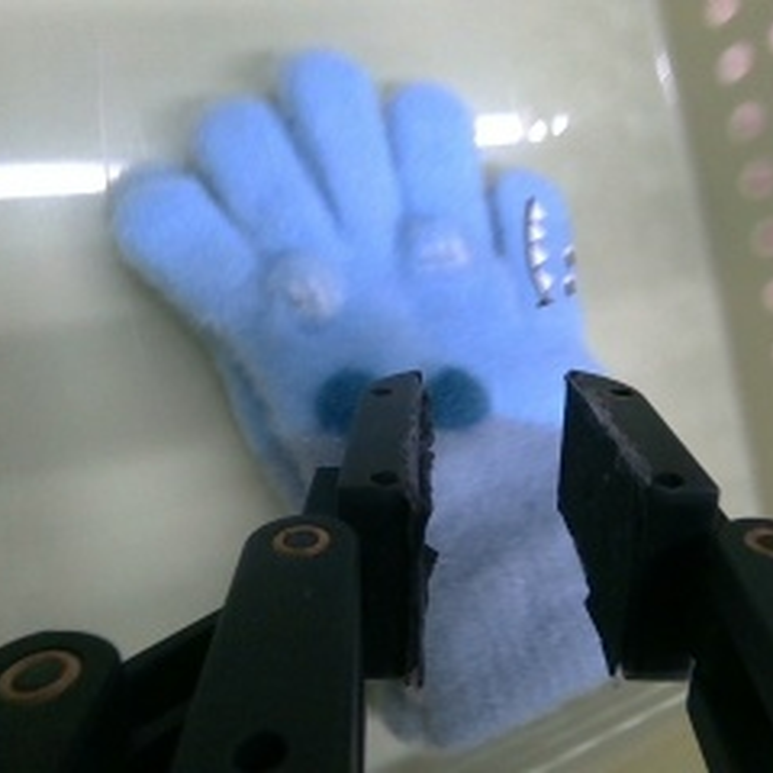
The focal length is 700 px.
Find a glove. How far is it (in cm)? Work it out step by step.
Position in the image: (397, 323)
Opposite edges: (273, 105), (600, 682)
Size in pixels = √((600 − 273)² + (682 − 105)²) = 663 px
Physical size ≈ 12.6 cm
Depth = focal length × physical size / size in pixels = 700 × 12.6 / 663 = 13.3 cm
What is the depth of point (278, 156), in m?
0.13
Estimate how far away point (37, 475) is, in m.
0.13
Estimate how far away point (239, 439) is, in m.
0.14
